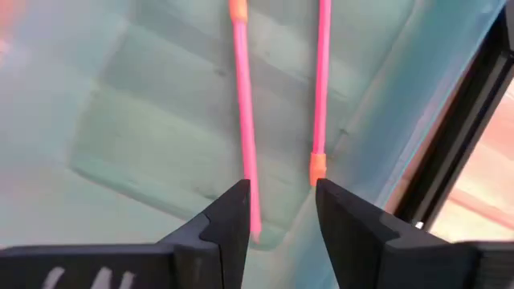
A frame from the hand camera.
Is the part of the shallow teal-green plastic bin at pixel x=120, y=149 lost if only the right half of the frame is kept?
yes

Suppose the planner flips the frame vertically. Which side, left or right, holds the shallow teal-green plastic bin at pixel x=120, y=149?
left

